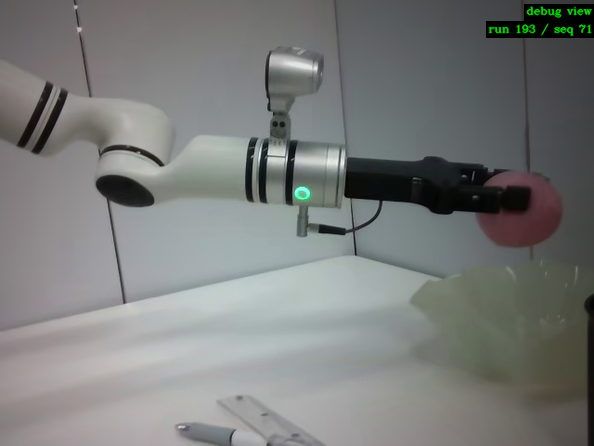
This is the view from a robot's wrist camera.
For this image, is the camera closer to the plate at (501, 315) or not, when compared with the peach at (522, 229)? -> no
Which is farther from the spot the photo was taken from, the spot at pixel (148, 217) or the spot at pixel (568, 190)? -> the spot at pixel (148, 217)
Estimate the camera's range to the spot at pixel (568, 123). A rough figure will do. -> 580 millimeters
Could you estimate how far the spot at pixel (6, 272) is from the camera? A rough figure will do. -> 786 millimeters
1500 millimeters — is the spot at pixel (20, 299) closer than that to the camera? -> yes
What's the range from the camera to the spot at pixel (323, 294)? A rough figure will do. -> 787 millimeters
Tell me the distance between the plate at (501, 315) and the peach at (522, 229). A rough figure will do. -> 164 millimeters
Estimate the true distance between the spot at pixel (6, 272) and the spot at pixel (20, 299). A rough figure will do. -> 43 millimeters
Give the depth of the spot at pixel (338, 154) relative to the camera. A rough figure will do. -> 467 millimeters
